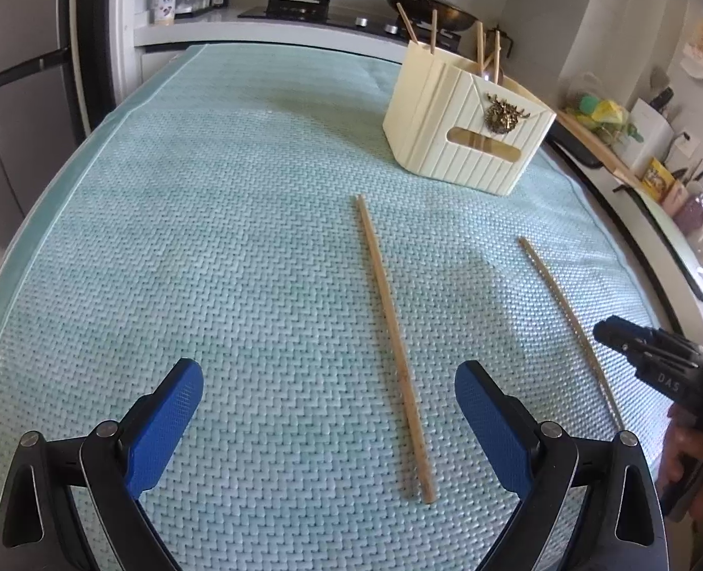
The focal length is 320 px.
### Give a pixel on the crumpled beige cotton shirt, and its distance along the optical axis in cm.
I can't see the crumpled beige cotton shirt here.

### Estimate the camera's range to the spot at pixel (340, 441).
14.8 centimetres.

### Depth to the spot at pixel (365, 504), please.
13.0 centimetres.

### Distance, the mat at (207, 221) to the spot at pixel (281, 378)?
13.0 centimetres.

